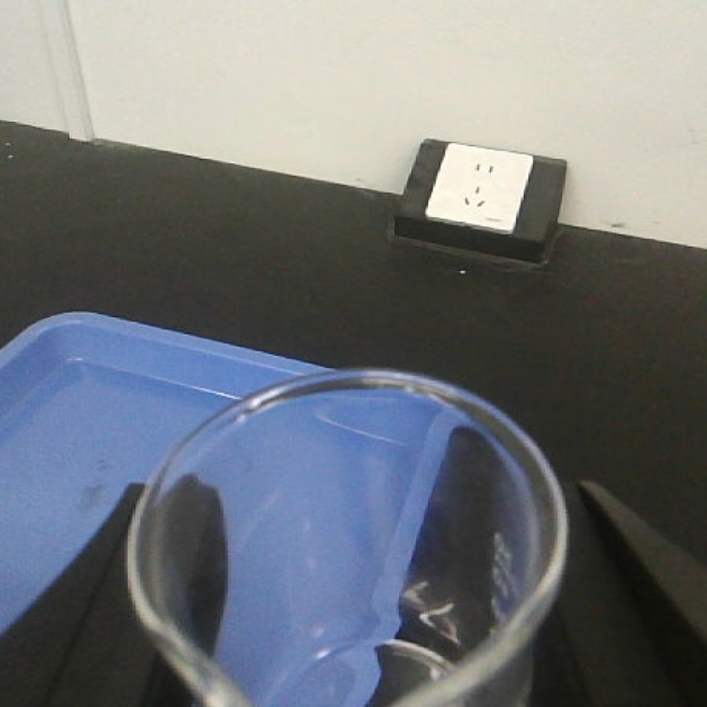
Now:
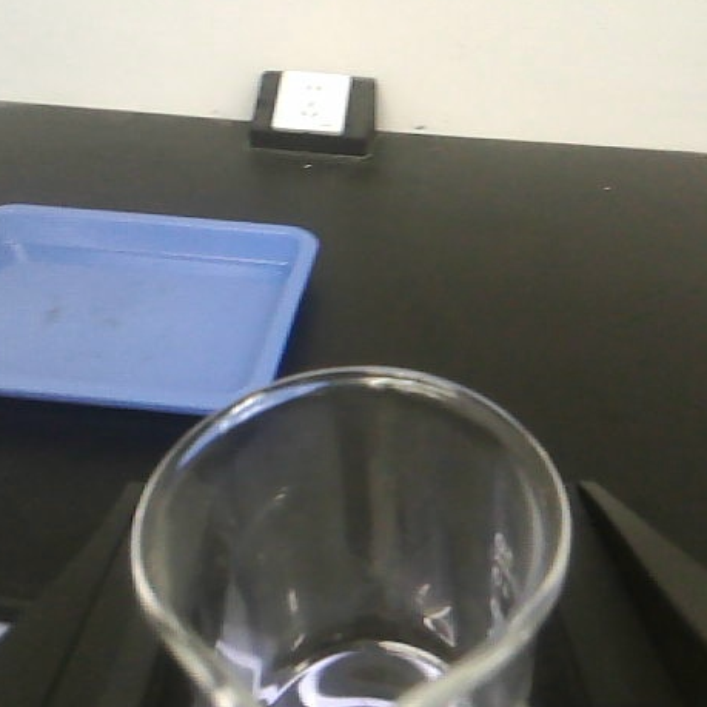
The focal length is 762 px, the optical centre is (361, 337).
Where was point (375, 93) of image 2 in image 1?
[563, 179]
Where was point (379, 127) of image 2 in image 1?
[563, 221]
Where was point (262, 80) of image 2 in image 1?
[421, 151]
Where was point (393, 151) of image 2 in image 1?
[579, 258]
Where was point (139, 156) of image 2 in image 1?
[258, 237]
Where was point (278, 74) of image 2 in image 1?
[441, 146]
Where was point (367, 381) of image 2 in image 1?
moved
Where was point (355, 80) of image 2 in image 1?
[538, 162]
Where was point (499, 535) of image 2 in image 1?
moved
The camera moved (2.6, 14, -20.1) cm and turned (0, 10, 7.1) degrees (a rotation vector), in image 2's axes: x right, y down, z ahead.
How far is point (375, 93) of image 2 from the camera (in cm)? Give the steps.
Match in image 1: (563, 179)
Lens distortion: small
Without the rotation = (563, 179) rotated by (0, -10, -7.1) degrees = (406, 168)
Disparity in y = 168 - 93 = 75 px
Pixels from centre = 168 - 337 = -169 px
Depth = (focal length × move down - pixels from centre × move ahead) / disparity = (762 × 14 - (-169) × (-20.1)) / 75 = (10668 - 3396.9) / 75 = 7271.1 / 75 = 96.9 cm
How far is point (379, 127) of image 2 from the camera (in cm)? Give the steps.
Match in image 1: (563, 221)
Lens distortion: small
Without the rotation = (563, 221) rotated by (0, -10, -7.1) degrees = (411, 209)
Disparity in y = 209 - 127 = 82 px
Pixels from centre = 209 - 337 = -128 px
Depth = (focal length × move down - pixels from centre × move ahead) / disparity = (762 × 14 - (-128) × (-20.1)) / 82 = (10668 - 2572.8) / 82 = 8095.2 / 82 = 98.7 cm
